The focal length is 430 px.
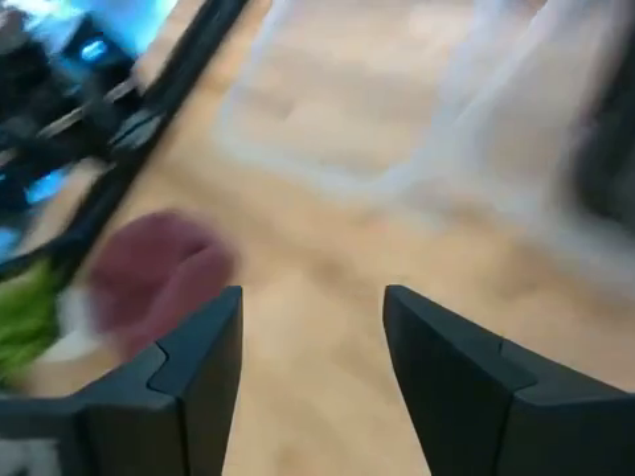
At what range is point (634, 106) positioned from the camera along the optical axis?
1.004 ft

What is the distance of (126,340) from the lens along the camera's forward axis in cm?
46.3

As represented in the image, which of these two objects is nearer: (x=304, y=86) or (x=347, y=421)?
(x=347, y=421)

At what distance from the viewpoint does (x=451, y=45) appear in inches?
17.98

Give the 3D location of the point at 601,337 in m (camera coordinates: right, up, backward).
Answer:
(0.200, -0.071, -0.319)

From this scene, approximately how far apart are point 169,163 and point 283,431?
39.2 cm

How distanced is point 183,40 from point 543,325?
2.081ft

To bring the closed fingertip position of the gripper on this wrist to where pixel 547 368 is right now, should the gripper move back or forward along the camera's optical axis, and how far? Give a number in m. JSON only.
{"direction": "back", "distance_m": 0.041}

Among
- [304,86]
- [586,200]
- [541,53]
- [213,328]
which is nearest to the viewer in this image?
[213,328]

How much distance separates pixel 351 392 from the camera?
38.0 centimetres

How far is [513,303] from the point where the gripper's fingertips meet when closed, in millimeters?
287

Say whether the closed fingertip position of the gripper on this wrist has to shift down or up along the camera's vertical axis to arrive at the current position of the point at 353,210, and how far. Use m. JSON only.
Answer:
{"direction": "up", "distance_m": 0.046}

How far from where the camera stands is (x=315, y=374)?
0.40 m

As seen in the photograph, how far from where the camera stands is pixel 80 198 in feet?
2.09

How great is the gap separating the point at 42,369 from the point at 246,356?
342mm

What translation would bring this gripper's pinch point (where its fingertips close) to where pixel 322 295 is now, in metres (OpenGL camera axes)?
(0.002, -0.038, -0.315)

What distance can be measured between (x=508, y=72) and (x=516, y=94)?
0.089 ft

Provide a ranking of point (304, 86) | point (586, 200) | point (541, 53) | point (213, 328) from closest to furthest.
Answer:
1. point (213, 328)
2. point (586, 200)
3. point (541, 53)
4. point (304, 86)

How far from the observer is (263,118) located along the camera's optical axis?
21.40 inches

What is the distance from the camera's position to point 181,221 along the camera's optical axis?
0.48 m

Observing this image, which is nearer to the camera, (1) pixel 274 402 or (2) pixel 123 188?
(1) pixel 274 402

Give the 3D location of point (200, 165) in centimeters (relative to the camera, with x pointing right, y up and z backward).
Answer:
(-15.8, 9.7, -56.6)

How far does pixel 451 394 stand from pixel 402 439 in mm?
307

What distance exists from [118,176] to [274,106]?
0.850ft

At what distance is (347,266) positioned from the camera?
42.4 centimetres

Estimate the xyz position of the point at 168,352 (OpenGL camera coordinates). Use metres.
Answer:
(-0.024, -0.019, -0.068)
